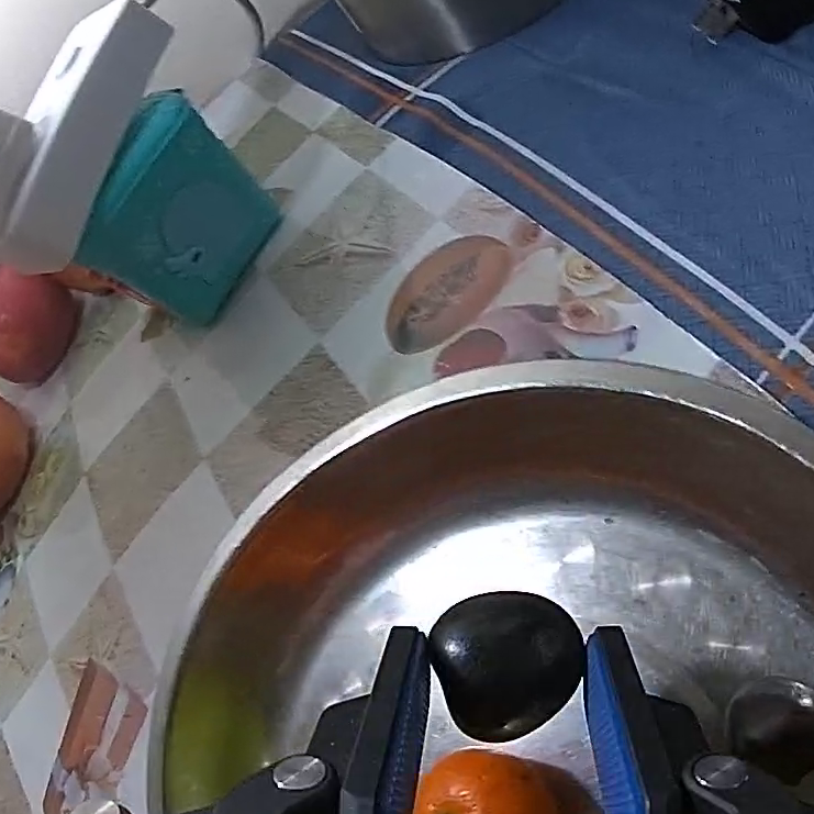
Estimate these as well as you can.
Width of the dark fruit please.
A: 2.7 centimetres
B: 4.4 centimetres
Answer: A
